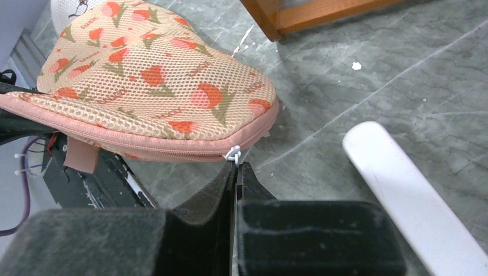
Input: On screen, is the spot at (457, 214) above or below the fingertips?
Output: Below.
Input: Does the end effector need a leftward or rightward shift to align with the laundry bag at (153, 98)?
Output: Left.
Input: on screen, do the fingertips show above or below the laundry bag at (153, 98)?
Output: Below.
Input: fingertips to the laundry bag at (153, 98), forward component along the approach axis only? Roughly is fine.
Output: Around 0.05 metres.
